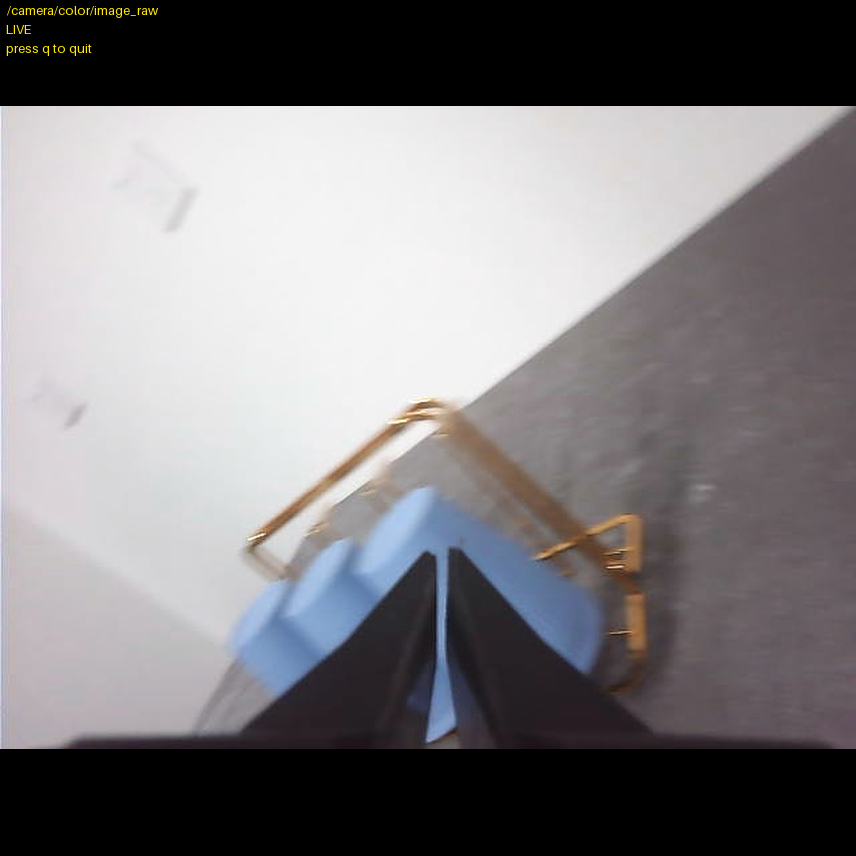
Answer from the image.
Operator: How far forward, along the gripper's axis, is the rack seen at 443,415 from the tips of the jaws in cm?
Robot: about 20.3 centimetres
